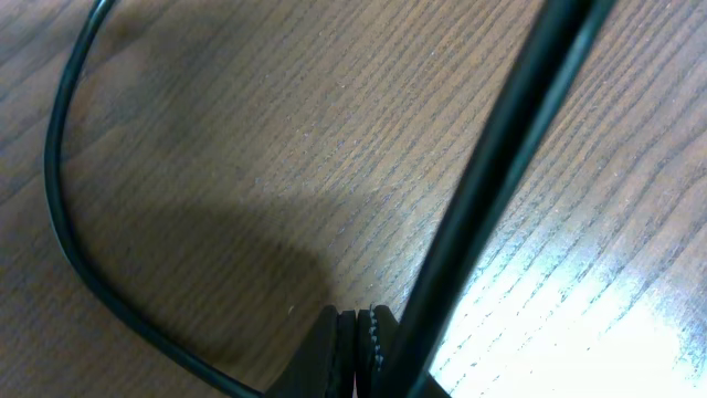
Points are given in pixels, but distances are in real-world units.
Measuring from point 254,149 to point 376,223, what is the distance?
0.049 metres

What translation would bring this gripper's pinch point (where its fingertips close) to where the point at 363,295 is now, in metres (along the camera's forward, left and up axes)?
(0.025, -0.004, 0.002)

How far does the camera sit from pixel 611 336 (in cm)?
12.0

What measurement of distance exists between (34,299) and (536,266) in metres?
0.169

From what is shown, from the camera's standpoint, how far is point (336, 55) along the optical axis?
12.8 centimetres

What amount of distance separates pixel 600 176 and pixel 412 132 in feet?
0.223

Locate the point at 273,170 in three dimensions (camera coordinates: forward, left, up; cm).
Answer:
(12.4, 2.9, 1.0)

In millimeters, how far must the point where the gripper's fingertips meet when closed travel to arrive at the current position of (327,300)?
26

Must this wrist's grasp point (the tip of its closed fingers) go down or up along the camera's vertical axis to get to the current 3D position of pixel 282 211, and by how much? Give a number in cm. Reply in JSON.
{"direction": "up", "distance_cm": 3.0}

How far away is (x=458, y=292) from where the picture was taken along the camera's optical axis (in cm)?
11.9

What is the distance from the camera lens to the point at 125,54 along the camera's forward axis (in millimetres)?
127

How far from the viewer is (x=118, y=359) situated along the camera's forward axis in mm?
116

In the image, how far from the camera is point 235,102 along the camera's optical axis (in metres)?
0.126

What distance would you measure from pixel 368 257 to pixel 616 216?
0.289 feet

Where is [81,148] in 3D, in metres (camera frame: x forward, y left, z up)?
(0.124, 0.096, 0.018)

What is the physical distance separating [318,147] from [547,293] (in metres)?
0.093

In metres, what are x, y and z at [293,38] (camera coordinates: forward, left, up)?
(0.129, 0.023, 0.058)

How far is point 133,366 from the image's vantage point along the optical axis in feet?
0.382

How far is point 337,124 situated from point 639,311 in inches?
4.77

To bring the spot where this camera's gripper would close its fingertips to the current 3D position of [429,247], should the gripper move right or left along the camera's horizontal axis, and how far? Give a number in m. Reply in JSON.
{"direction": "right", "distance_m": 0.026}

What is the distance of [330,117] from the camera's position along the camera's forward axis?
0.126 m

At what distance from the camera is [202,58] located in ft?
0.419
